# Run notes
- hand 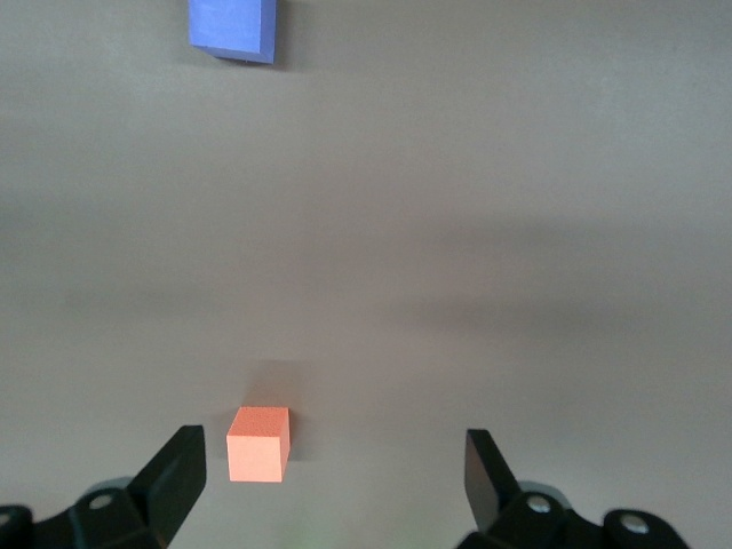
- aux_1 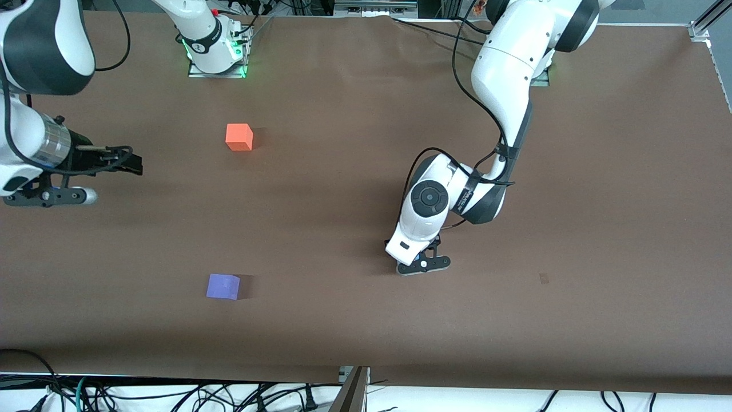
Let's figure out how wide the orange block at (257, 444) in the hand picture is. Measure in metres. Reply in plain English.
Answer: Just about 0.077m.
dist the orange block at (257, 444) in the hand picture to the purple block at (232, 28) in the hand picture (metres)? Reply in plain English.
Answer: 0.419m or so.
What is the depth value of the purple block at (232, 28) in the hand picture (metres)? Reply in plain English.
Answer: About 0.368m from the camera.
